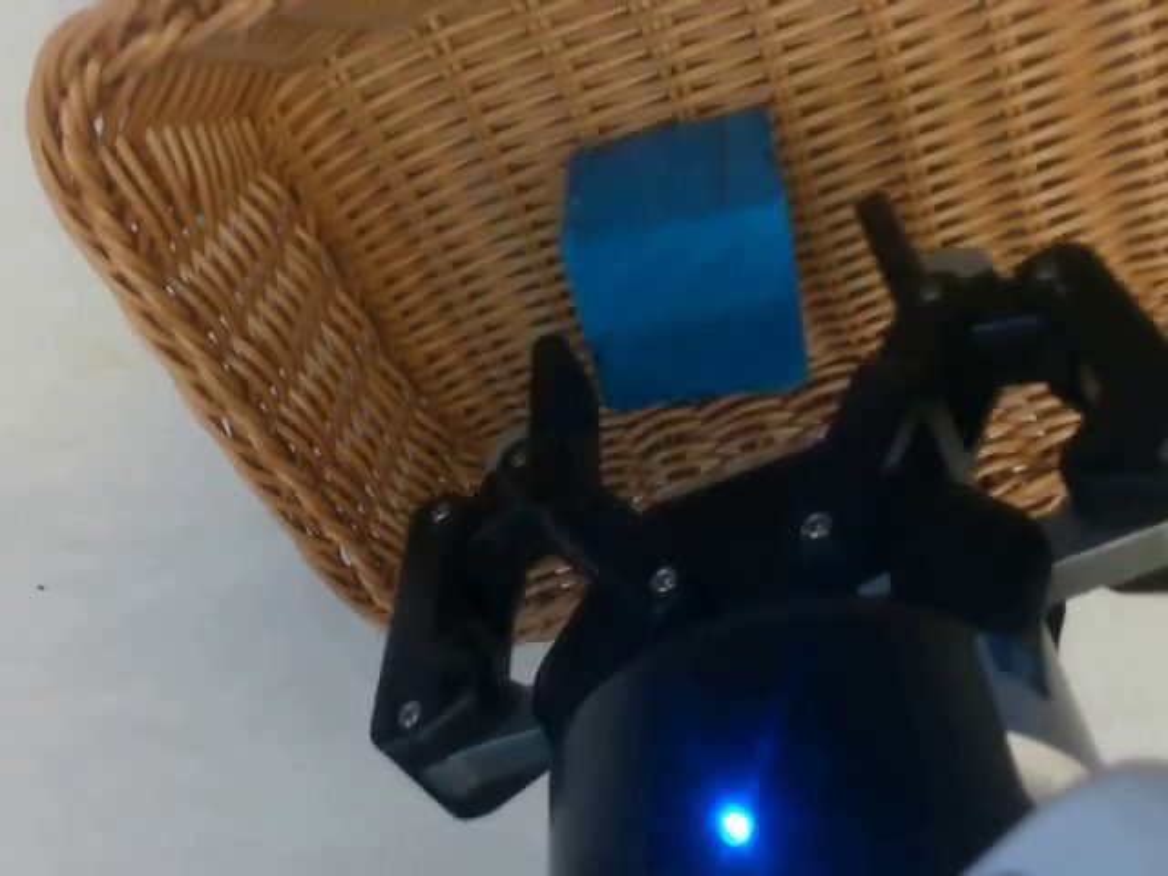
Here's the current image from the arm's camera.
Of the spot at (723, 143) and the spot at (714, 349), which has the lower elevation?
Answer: The spot at (723, 143).
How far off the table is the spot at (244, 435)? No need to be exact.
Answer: 7 cm.
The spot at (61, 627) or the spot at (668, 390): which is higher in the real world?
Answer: The spot at (668, 390).
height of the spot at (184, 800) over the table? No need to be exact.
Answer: 0 cm.
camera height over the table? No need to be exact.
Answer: 28 cm.
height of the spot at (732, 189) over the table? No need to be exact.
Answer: 6 cm.
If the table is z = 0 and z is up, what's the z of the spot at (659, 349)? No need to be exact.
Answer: 7 cm.
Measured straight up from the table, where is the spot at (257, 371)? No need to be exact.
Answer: 5 cm.
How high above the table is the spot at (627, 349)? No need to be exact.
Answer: 7 cm.
